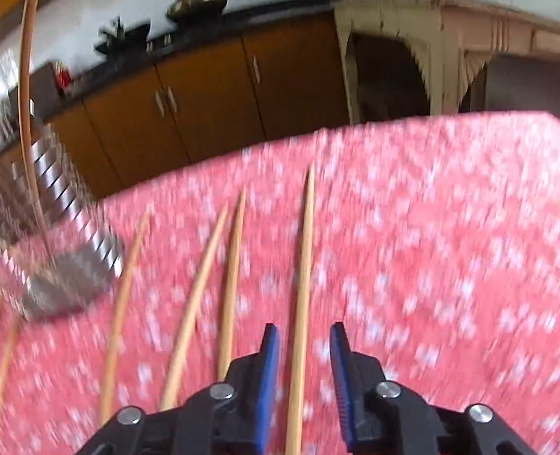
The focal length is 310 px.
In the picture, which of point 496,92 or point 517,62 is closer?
point 517,62

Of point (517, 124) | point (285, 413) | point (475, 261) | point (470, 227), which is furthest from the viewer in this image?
point (517, 124)

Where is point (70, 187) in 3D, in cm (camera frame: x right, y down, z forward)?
(-15.8, -3.4, 19.0)

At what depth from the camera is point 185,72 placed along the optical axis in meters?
1.143

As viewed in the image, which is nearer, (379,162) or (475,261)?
(475,261)

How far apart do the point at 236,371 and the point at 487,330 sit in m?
0.141

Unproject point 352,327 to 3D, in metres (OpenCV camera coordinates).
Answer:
(0.041, 0.056, 0.163)

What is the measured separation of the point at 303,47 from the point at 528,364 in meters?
1.352

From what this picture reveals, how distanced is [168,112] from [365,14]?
2.935ft

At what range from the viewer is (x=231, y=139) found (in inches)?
54.41

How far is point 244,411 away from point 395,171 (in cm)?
25.9

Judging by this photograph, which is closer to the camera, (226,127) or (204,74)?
(204,74)

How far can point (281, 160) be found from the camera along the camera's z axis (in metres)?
0.326

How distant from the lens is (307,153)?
33.0 centimetres

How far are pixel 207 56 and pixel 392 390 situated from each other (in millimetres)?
1341

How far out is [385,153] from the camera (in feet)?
0.990

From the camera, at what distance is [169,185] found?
34.1 centimetres

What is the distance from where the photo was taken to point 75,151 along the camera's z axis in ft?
3.998

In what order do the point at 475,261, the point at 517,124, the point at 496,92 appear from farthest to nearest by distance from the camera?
the point at 496,92 → the point at 517,124 → the point at 475,261

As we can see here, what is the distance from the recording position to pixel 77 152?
4.028 ft

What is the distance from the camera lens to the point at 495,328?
0.448 ft

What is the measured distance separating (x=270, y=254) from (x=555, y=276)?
212 millimetres

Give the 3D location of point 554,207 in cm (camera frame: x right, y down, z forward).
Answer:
(24.7, -2.7, 19.6)
